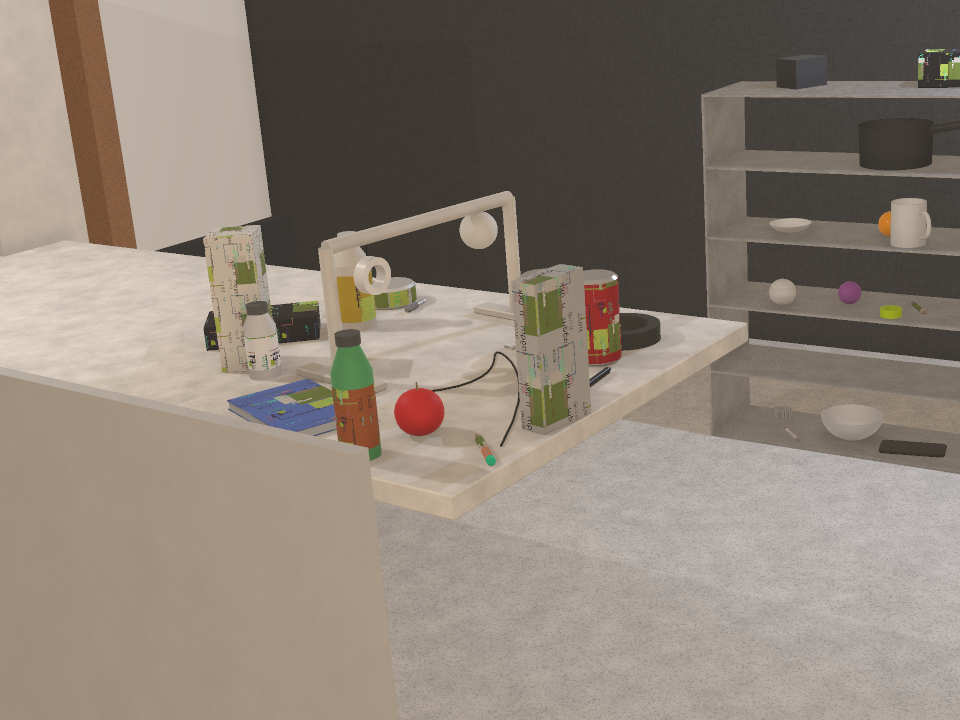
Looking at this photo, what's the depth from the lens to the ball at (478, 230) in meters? 2.01 m, roughly.
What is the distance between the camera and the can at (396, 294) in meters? Around 2.22 m.
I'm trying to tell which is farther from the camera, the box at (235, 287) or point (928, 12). My answer is point (928, 12).
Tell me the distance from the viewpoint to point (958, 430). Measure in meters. 3.52 m from the camera.
